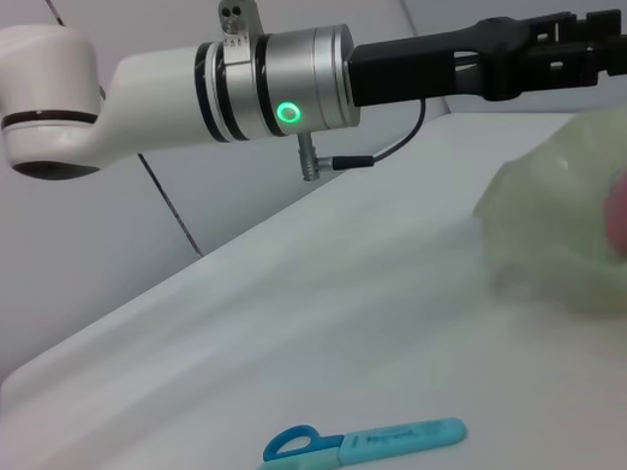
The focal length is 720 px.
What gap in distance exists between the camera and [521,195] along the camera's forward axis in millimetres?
473

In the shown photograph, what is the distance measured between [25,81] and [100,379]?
30.7 cm

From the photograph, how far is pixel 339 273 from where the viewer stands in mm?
610

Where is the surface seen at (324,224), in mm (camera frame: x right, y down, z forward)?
(12, -11, 742)

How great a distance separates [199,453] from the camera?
455 mm

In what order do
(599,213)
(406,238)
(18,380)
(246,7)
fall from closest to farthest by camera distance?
1. (246,7)
2. (599,213)
3. (406,238)
4. (18,380)

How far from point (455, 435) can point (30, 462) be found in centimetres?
35.9

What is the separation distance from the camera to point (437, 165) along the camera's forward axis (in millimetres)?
749

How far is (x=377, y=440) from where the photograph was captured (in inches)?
14.58

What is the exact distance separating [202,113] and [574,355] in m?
0.23

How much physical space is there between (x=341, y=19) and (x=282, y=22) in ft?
0.23

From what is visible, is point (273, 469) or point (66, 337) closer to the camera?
point (273, 469)

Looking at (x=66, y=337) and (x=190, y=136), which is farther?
(x=66, y=337)

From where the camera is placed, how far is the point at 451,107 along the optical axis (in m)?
0.90

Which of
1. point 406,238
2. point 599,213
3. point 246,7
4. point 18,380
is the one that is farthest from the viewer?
point 18,380

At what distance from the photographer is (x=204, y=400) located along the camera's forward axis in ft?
1.70

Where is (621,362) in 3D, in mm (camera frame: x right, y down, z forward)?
(150, 62, 349)

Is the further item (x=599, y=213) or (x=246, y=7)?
(x=599, y=213)

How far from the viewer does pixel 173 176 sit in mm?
837

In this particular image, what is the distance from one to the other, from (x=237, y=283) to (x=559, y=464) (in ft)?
1.43

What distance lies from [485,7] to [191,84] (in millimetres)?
433

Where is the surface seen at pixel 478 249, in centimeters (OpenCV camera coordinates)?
(12.2, 1.1, 53.0)

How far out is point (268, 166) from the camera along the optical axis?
865 mm
